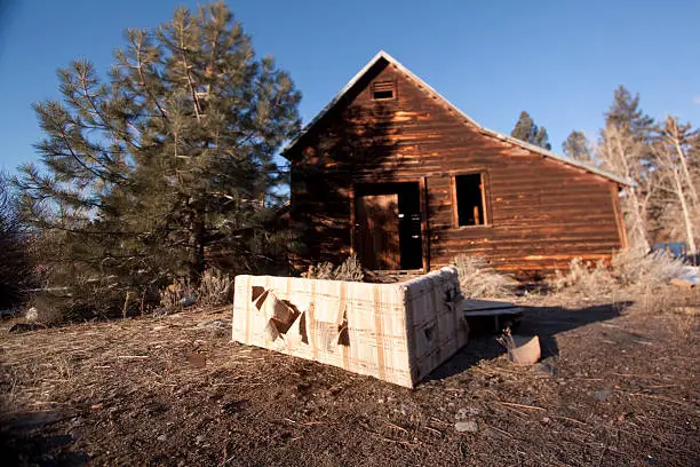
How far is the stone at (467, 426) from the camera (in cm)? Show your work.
Opposite edges: (454, 427), (478, 427)
Actual span: about 17.0 cm
Span in the image = 478 - 454 = 24 px
Focal length: about 310 px
Distance = focal length * actual span / span in the image = 310 * 17.0 / 24 = 219.6 cm
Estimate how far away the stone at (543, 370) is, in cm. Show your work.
Opposite edges: (529, 369), (557, 370)
Actual span: about 28.4 cm
Span in the image = sqrt((557 - 529)^2 + (370 - 369)^2) = 28 px
Distance = focal length * actual span / span in the image = 310 * 28.4 / 28 = 314.4 cm
